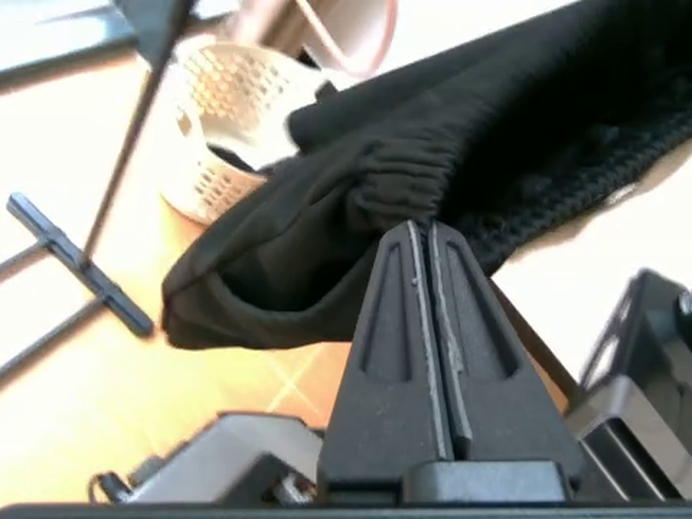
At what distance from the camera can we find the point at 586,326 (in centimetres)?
160.6

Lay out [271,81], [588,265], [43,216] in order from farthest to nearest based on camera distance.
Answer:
1. [588,265]
2. [271,81]
3. [43,216]

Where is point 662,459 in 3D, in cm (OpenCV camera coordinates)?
(28.0, 17.7, 38.6)

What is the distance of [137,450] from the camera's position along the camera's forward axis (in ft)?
3.22

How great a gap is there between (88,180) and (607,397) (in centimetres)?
114.4

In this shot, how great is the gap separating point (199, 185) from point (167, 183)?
0.457 feet

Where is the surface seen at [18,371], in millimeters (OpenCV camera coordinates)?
(-610, 209, 925)

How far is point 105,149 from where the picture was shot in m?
1.19

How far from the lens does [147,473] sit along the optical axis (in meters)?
0.80

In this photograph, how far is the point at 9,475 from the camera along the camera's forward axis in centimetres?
86.1

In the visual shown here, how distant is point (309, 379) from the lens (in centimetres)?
126.0

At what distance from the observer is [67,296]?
101.5 cm

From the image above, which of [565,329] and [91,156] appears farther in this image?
[565,329]

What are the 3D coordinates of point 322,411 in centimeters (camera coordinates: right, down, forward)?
(-5.8, 39.8, 123.7)

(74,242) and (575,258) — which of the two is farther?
(575,258)

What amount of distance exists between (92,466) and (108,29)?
1.06 meters

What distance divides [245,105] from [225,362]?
680 millimetres

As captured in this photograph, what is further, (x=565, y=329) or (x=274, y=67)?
(x=565, y=329)

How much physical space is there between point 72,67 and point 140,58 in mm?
182

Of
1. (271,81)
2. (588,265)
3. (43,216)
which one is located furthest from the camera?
(588,265)

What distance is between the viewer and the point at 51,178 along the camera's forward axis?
108.9 cm

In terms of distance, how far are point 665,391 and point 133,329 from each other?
38.75 inches

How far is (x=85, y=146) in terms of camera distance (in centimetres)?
116.3
